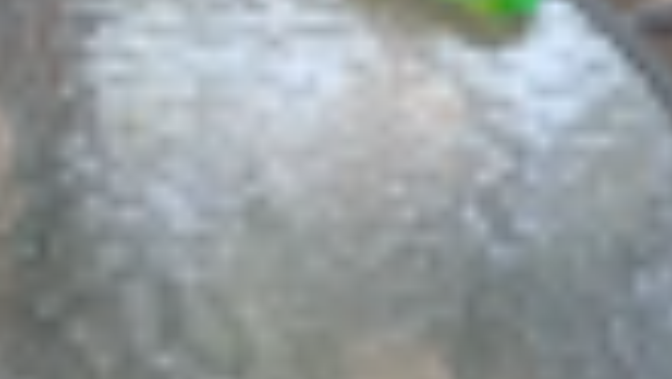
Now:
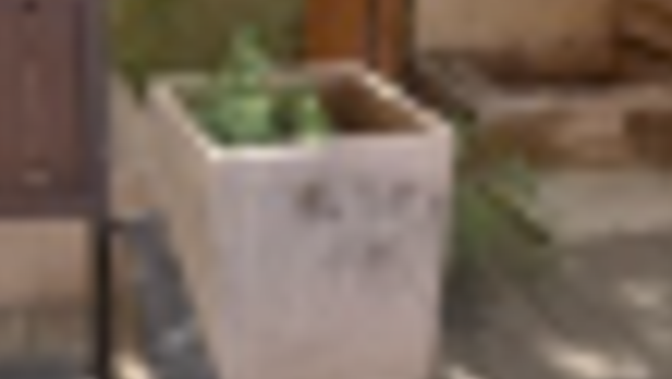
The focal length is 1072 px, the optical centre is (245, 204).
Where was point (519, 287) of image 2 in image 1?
out of view
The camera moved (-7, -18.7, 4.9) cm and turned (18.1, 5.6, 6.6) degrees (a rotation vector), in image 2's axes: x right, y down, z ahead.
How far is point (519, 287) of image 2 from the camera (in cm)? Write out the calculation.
Same point in image 1: out of view, so can't triangulate
Estimated depth: about 236.9 cm
